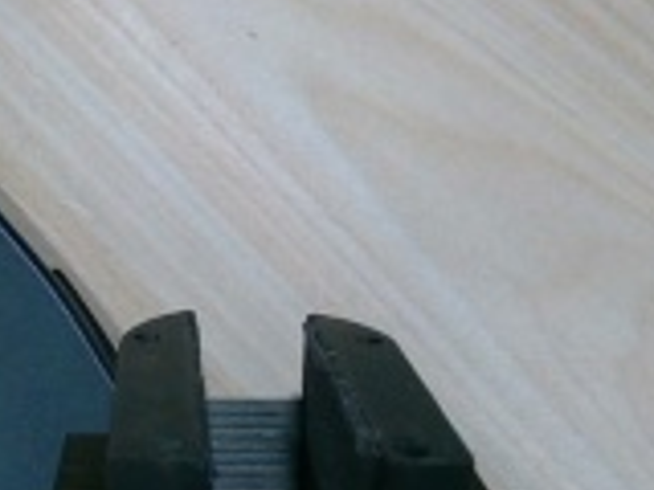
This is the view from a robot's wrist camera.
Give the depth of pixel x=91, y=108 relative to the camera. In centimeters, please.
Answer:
About 17.6 centimeters from the camera.
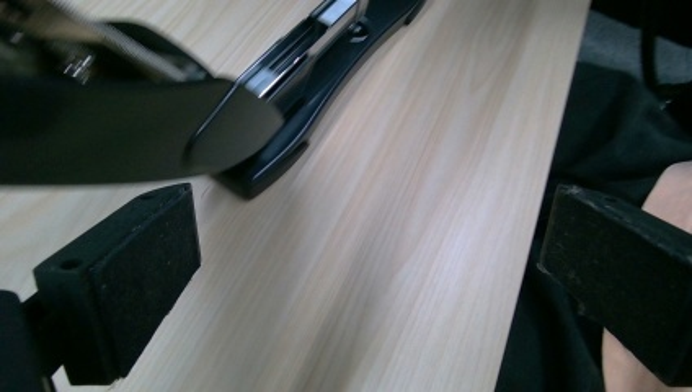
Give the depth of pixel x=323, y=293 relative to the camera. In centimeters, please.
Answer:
About 18.2 centimeters from the camera.
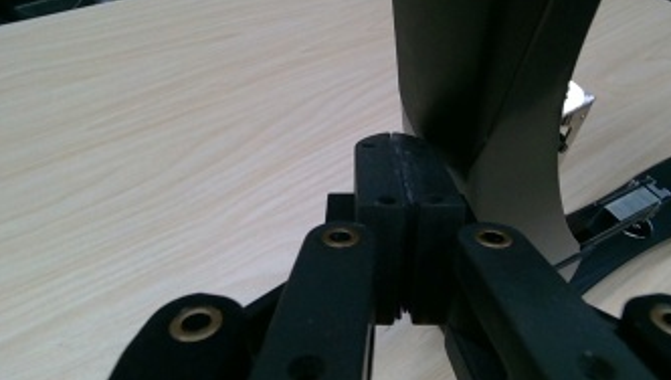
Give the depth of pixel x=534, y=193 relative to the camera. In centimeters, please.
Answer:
About 12.9 centimeters from the camera.
